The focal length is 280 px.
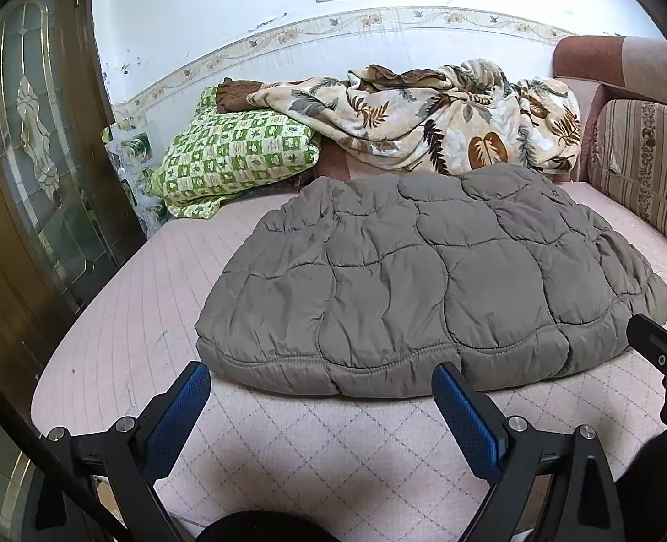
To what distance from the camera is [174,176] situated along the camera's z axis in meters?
0.689

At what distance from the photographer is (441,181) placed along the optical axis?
345mm

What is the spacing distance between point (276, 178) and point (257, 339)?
0.570 metres

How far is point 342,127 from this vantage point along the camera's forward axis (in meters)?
0.628

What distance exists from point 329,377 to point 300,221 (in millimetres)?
205

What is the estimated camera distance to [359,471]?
0.584ft

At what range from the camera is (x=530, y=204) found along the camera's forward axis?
264mm

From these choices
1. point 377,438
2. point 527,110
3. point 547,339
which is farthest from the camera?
point 527,110

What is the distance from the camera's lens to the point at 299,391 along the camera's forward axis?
0.215 meters

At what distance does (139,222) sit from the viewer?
0.931 meters

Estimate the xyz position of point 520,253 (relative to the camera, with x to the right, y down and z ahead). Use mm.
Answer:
(173, -18, 218)

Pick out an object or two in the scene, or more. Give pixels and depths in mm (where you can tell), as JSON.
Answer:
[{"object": "wooden glass-panelled door", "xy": [25, 184]}, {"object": "pink quilted sofa seat", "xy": [315, 446], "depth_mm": 201}, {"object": "grey quilted puffer garment", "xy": [424, 276], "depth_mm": 216}]

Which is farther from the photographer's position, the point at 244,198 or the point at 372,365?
the point at 244,198

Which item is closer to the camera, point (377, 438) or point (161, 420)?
point (161, 420)

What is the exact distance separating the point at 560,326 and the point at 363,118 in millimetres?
643

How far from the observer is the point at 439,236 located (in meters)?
0.247

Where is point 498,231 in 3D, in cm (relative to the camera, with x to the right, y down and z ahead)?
(16.4, -4.1, 24.5)

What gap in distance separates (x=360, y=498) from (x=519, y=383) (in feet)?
0.519
